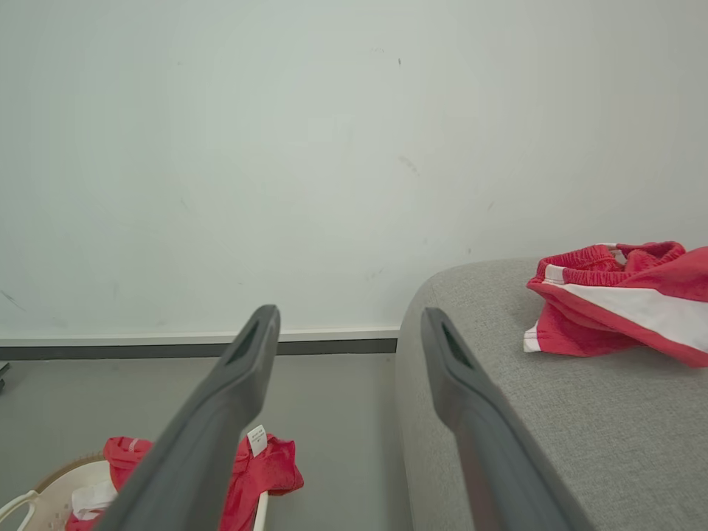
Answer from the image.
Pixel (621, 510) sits 186 millimetres from the camera.
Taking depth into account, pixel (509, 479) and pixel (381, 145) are 642 millimetres apart.
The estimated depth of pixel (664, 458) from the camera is 202 millimetres.
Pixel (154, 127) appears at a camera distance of 645 millimetres.
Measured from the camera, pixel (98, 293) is 785 millimetres away.
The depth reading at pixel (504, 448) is 64 millimetres.
